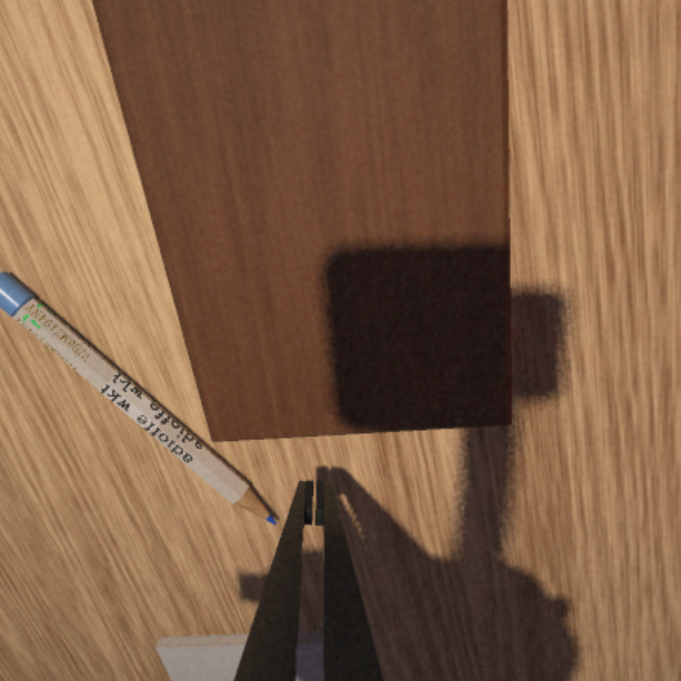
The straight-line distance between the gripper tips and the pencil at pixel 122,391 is 76 mm.
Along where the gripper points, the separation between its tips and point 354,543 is 27 mm.
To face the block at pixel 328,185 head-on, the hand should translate 3 mm to the right and 101 mm up.
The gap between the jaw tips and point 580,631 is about 138 mm.
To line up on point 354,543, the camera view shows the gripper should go down.
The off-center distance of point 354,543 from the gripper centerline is 16 mm to the right.
